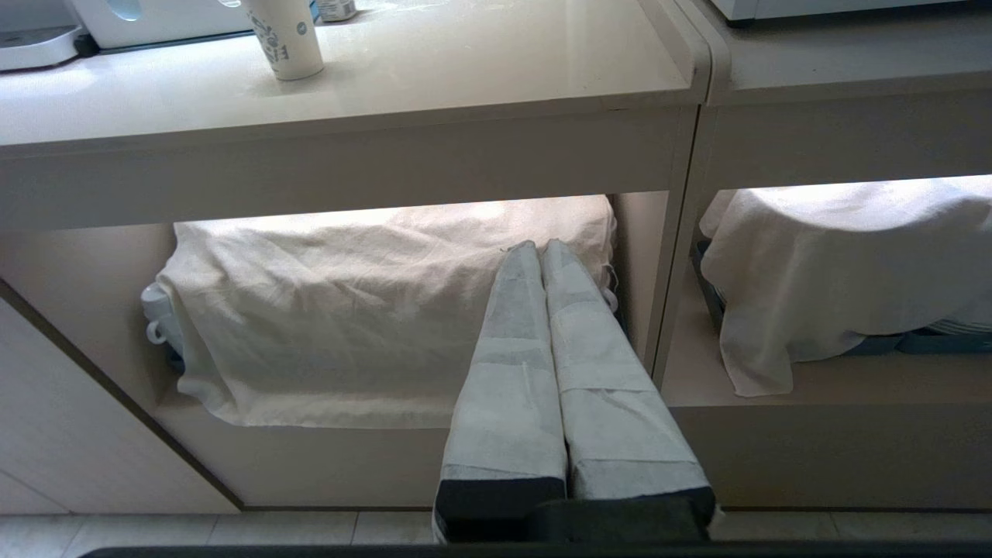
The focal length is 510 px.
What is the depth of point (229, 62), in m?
0.597
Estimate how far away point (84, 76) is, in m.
0.617
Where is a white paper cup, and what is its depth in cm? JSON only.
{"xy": [291, 28], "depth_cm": 49.2}
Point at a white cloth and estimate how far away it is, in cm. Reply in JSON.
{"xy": [842, 262], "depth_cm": 67.3}
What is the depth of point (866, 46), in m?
0.442
